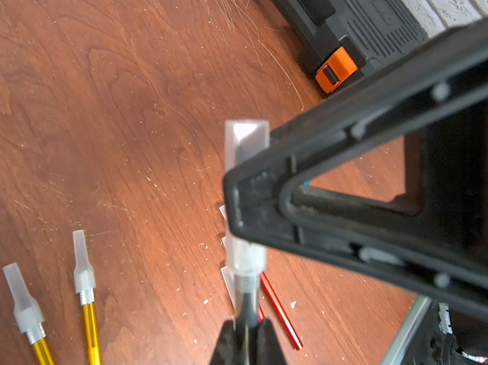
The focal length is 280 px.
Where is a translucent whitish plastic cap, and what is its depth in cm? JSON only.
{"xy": [29, 316], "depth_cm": 17.1}
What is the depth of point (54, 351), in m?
0.178
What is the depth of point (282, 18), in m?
0.438
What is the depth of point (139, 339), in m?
0.201
